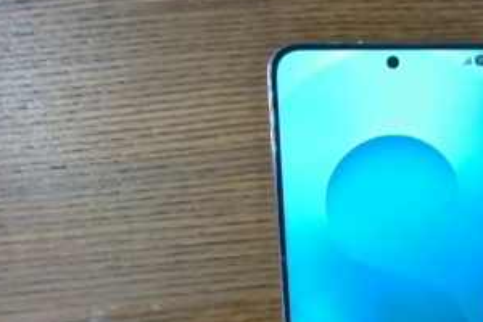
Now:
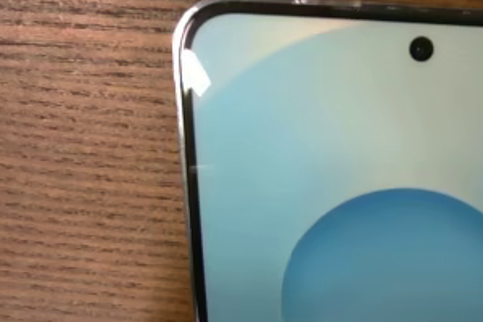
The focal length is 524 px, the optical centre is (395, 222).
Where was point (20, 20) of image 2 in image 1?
out of view
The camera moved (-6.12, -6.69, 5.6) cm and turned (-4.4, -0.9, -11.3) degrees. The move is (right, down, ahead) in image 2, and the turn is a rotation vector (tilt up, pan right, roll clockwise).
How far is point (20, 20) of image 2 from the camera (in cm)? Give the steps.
Match in image 1: out of view, so can't triangulate
Depth ≈ 8.1 cm
